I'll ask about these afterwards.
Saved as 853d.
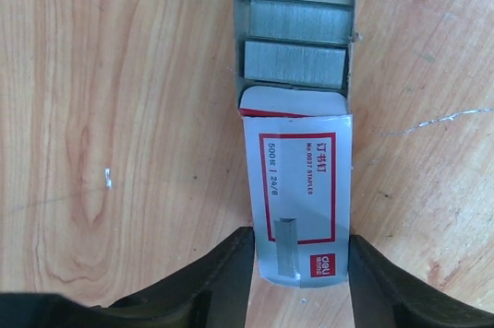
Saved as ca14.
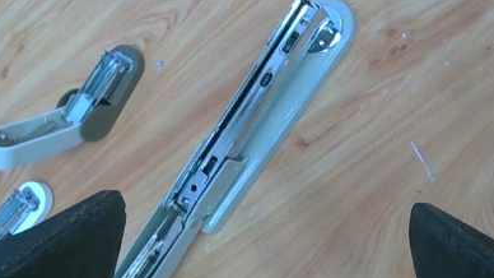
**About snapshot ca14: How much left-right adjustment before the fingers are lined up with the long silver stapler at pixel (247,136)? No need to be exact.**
Left 12mm

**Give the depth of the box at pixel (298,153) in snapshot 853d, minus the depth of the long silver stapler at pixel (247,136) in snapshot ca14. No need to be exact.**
-155mm

